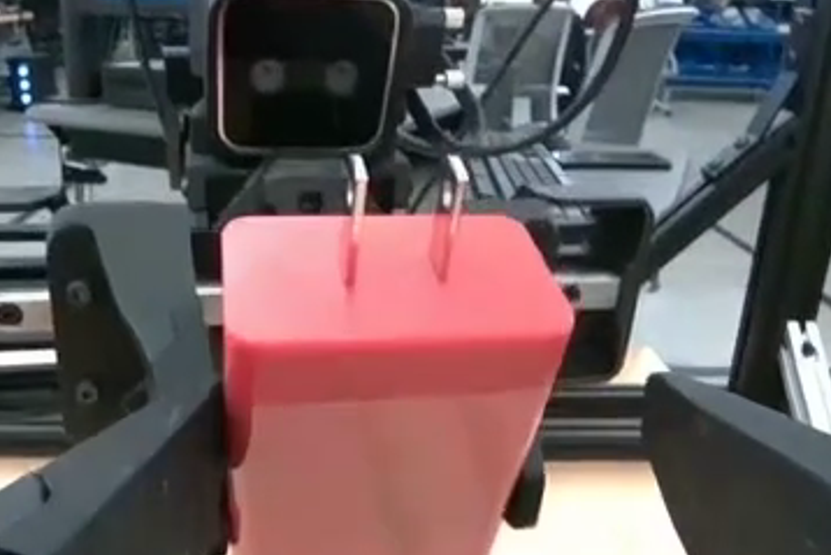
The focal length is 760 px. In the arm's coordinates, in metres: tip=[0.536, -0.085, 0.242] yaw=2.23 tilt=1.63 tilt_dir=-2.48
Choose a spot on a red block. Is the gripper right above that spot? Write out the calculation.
Red block: pixel (391, 361)
Going straight down, the gripper lands at: (433, 399)
Offset right in the image ≈ -0.007 m
Offset up in the image ≈ -0.011 m (measured parallel to the ground, though from here the point appears above the landing spot)
Image right, in the arm's axes = (cos(yaw), sin(yaw)) = (cos(2.23), sin(2.23)) = (-0.612, 0.790)
Image up, in the arm's axes = (-sin(yaw), cos(yaw)) = (-0.790, -0.612)
Move = offset right × image right + offset up × image up = -0.007 × (-0.612, 0.790) + (-0.011) × (-0.790, -0.612) = (0.013, 0.001) m
Target = tip + move = (0.536, -0.085) + (0.013, 0.001) = (0.549, -0.084) m
Length of the move = √(0.013² + 0.001²) = 0.013 m
Lined up (within 0.02 m)? 0.013 < 0.02, so yes
